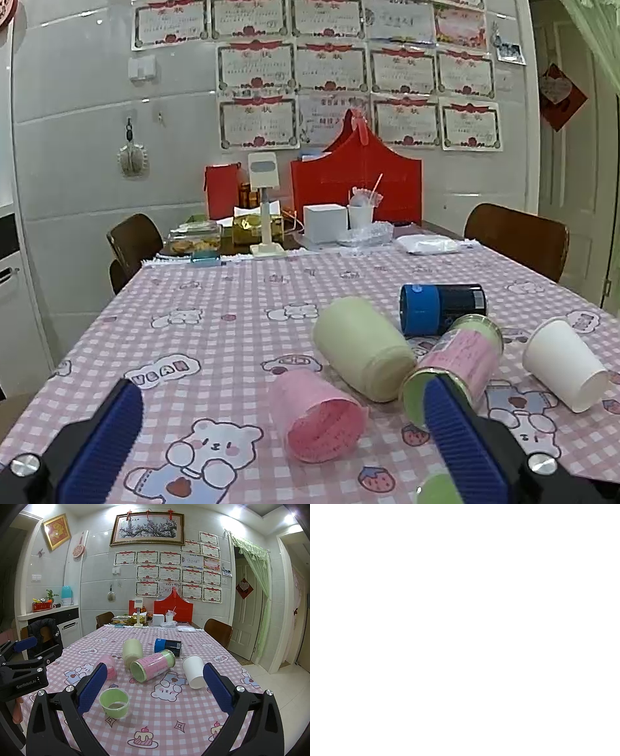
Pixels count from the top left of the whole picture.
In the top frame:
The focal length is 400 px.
The pink cup at 321,418 appears at a camera distance of 286 mm.
From the viewpoint of this photo, pixel 259,464 is 291 mm away.
Of the pair the cream cup at 364,347 and pixel 374,147, the one farther out is pixel 374,147.
The distance from the camera to pixel 316,165 comes out to 1211 mm.
Of the two, pixel 165,68 and pixel 308,452, the one nearest the camera is pixel 308,452.
